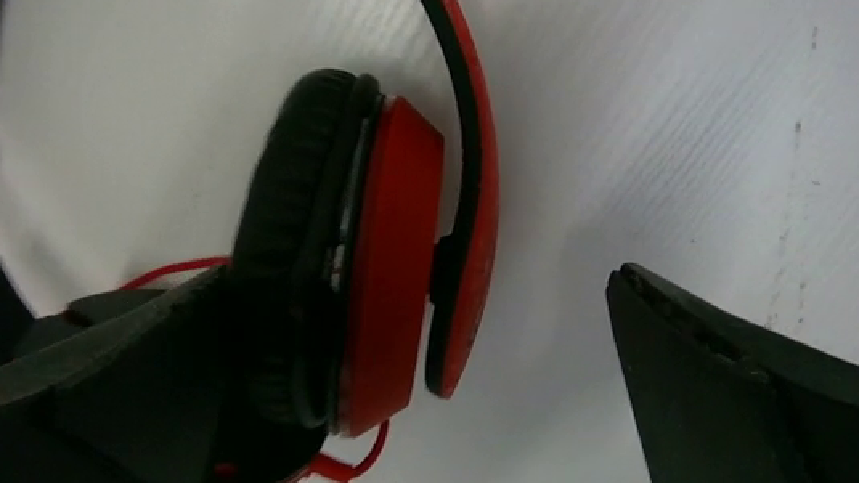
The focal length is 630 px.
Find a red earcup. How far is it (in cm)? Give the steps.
Pixel: (394, 255)
Opposite edges: (372, 427), (411, 107)
Apparent size = sqrt((411 - 372)^2 + (427 - 107)^2) = 322 px
Real size ≈ 7.4 cm
Distance = focal length * real size / apparent size = 630 * 7.4 / 322 = 14.5 cm
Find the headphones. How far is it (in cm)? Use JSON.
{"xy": [336, 267], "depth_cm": 13.2}
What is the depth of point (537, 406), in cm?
22.2
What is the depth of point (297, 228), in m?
0.127
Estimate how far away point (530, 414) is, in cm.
22.3
